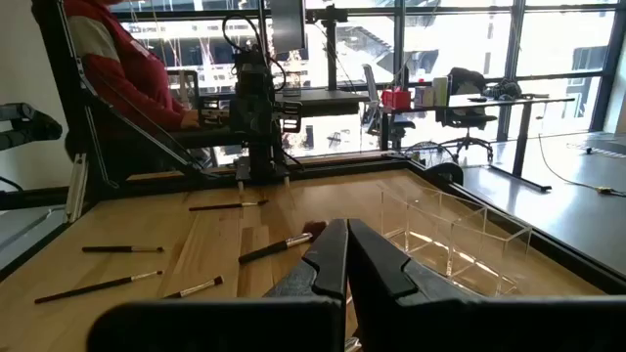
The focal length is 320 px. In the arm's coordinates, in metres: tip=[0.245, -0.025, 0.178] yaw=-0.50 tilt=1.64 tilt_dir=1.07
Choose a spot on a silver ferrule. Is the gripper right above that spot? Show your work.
Silver ferrule: pixel (294, 241)
Where the gripper would land: below the picture
Error right in the picture ≈ -0.060 m
Error up in the picture ≈ 0.335 m
Picture right, in the arm's axes = (cos(yaw), sin(yaw)) = (cos(-0.50), sin(-0.50)) = (0.878, -0.479)
Picture up, in the arm's axes = (-sin(yaw), cos(yaw)) = (0.479, 0.878)
Move = error right × picture right + error up × picture up = -0.060 × (0.878, -0.479) + 0.335 × (0.479, 0.878) = (0.108, 0.323) m
Goal = tip + move = (0.245, -0.025) + (0.108, 0.323) = (0.353, 0.298) m
Distance to move = √(0.108² + 0.323²) = 0.341 m
Lined up (within 0.02 m)? 0.341 ≥ 0.02, so no
